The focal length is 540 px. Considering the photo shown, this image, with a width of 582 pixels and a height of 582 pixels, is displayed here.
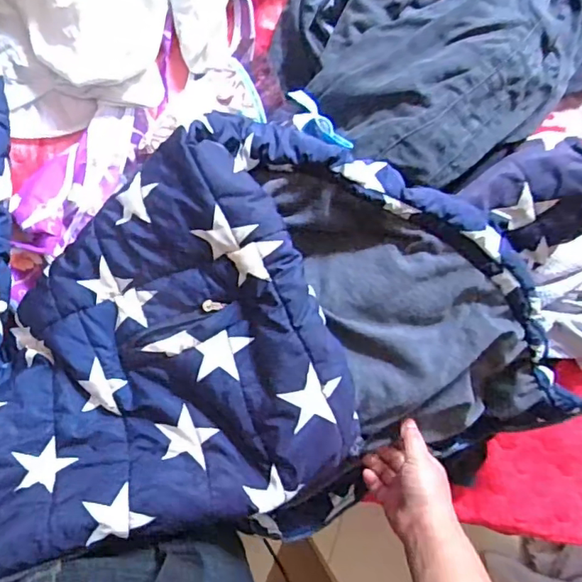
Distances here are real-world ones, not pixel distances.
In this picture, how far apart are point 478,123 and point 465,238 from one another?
0.131 metres

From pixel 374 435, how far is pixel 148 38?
485mm

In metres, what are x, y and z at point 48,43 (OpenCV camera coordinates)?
(-0.270, -0.273, 0.558)

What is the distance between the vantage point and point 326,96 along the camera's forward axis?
1.957ft

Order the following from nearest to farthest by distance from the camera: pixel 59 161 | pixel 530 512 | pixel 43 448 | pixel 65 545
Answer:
pixel 65 545 < pixel 43 448 < pixel 59 161 < pixel 530 512

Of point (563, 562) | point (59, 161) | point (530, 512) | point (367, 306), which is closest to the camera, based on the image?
point (367, 306)

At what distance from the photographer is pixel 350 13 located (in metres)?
0.613

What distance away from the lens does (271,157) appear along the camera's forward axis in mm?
542

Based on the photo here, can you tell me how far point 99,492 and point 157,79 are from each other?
0.451 m

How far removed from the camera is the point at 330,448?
484mm

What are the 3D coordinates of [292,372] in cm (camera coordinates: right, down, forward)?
(-0.5, 6.9, 46.2)

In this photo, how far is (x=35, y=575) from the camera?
1.310 feet

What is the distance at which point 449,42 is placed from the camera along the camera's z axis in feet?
1.904

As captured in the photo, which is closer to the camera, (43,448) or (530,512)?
(43,448)

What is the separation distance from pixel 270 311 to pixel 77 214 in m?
0.287

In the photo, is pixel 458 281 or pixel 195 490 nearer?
pixel 195 490

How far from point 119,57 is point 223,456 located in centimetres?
43.2

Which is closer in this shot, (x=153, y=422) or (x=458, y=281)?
(x=153, y=422)

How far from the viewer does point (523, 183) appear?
59.5cm

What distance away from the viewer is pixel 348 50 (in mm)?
612

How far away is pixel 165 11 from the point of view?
57.0 cm

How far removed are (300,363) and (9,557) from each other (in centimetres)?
28.8

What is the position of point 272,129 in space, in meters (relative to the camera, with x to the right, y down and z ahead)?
(-0.026, -0.160, 0.551)
